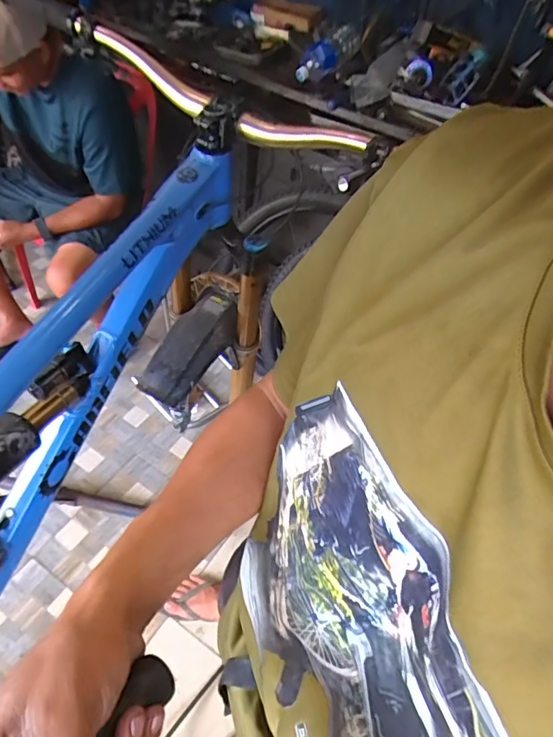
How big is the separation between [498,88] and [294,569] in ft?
4.706

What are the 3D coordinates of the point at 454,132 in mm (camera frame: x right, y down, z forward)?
(89, -118, 249)

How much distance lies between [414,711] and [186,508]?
187mm

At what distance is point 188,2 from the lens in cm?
161.3

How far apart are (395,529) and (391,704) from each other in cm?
10.6

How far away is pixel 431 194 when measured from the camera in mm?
250

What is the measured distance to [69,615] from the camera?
279 millimetres

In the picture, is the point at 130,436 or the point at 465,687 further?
the point at 130,436

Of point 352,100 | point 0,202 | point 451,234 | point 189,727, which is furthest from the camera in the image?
point 0,202

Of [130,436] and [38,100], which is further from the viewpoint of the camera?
[130,436]

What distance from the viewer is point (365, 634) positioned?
0.958 ft

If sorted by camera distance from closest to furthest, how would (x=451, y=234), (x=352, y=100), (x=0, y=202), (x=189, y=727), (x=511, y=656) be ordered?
(x=511, y=656) → (x=451, y=234) → (x=189, y=727) → (x=352, y=100) → (x=0, y=202)

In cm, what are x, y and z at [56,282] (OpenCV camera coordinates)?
(-57.5, -22.7, 130.3)

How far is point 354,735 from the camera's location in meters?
0.308

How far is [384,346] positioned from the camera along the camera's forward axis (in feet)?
0.847

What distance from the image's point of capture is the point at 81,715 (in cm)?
24.4

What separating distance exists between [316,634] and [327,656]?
0.015 meters

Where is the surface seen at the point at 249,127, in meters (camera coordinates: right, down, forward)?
(-0.035, -0.309, 0.636)

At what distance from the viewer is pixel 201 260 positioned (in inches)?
36.11

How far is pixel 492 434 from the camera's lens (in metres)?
0.199

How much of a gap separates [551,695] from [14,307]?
1.849m

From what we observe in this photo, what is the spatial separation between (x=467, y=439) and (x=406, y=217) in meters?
0.120

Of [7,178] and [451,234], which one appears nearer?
[451,234]
